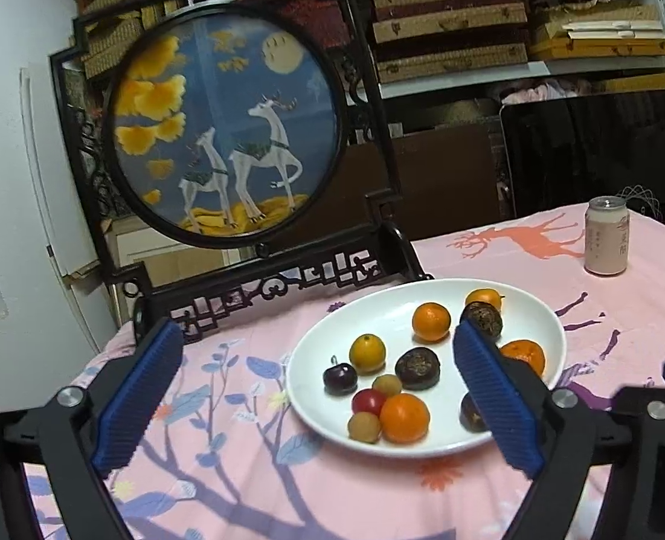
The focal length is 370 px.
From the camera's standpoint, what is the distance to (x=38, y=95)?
96.2cm

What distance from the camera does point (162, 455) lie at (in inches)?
11.24

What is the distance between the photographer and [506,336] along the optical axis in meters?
0.343

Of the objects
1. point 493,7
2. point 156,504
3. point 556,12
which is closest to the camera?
point 156,504

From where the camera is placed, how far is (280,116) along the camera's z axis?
0.422m

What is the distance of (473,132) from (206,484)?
1.148 metres

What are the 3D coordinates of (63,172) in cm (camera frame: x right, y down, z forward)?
(-104.0, -34.0, 112.1)

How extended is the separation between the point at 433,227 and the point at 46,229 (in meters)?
1.360

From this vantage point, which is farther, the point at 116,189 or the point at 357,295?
the point at 357,295

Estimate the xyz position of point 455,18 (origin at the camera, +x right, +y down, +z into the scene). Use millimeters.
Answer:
(401, -769, 921)

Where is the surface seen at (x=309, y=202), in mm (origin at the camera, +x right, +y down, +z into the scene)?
(-29, -85, 465)

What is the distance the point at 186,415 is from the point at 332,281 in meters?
0.259

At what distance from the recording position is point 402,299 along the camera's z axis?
0.436 m

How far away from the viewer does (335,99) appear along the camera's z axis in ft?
1.450

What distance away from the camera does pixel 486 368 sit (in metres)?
0.094

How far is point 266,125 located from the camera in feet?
1.376

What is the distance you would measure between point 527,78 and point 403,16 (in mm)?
475

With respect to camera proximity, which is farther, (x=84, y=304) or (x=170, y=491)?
(x=84, y=304)

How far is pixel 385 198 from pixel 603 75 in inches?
48.41

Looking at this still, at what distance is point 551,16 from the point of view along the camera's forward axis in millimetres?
972

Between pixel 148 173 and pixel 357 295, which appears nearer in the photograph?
pixel 148 173

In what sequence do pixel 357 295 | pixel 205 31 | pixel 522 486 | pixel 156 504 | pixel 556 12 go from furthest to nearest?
pixel 556 12 → pixel 357 295 → pixel 205 31 → pixel 156 504 → pixel 522 486

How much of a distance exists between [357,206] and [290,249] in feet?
2.471
